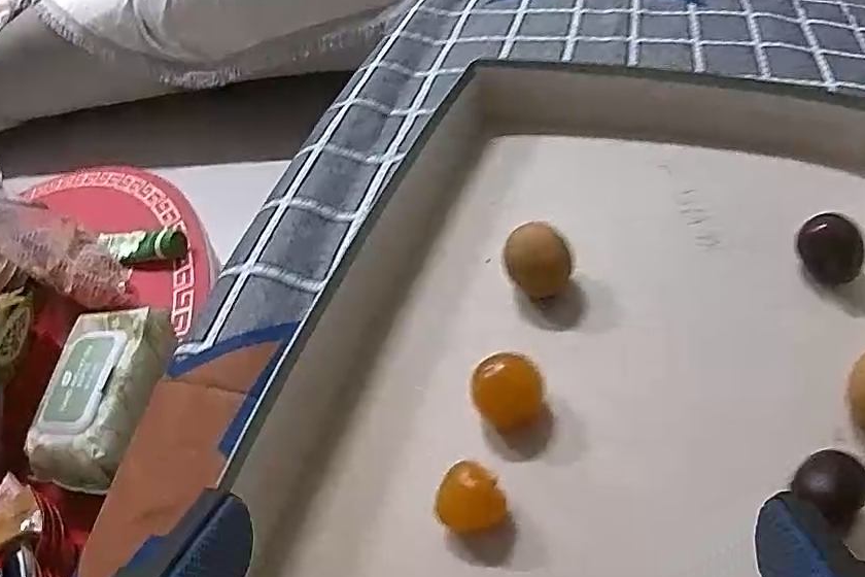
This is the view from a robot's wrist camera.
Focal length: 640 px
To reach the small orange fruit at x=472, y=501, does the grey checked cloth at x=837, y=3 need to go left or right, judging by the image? Left.
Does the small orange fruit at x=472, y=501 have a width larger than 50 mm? No.
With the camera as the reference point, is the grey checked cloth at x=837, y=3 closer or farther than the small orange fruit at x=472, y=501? Farther.
